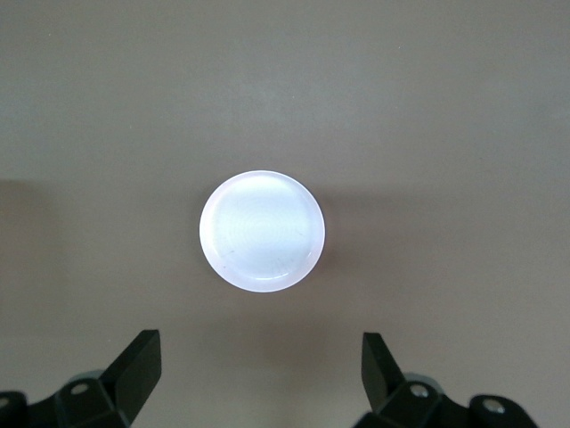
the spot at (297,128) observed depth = 50cm
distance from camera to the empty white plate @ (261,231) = 53cm
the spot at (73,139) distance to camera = 51cm
